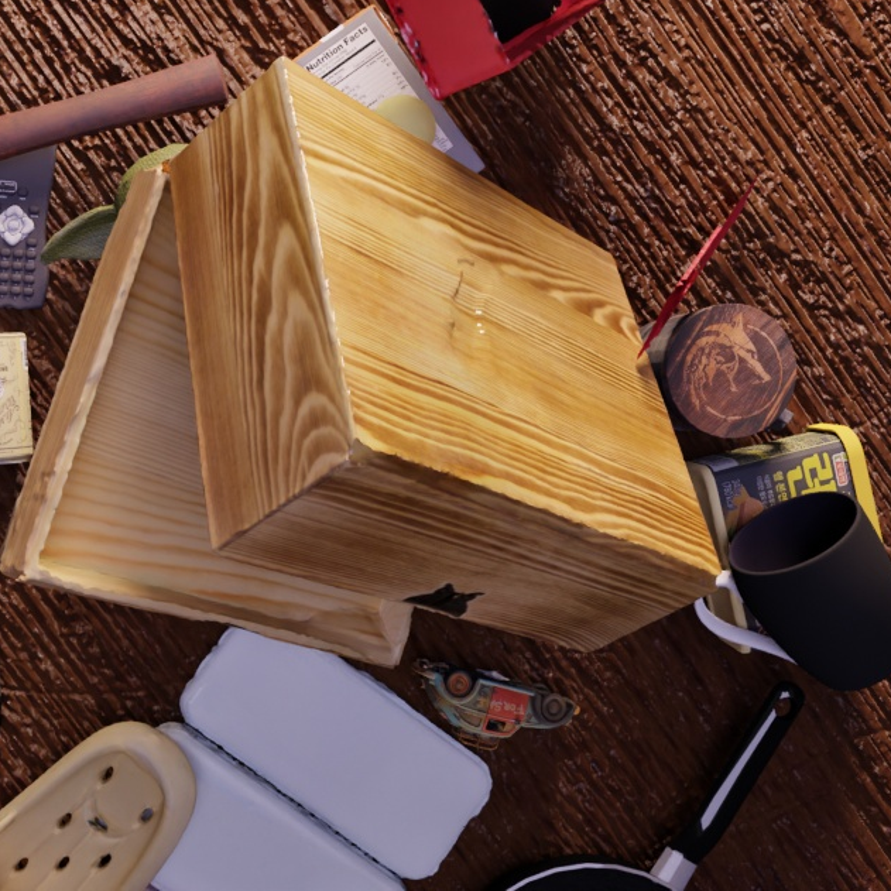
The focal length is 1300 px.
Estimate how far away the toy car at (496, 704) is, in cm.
83.6
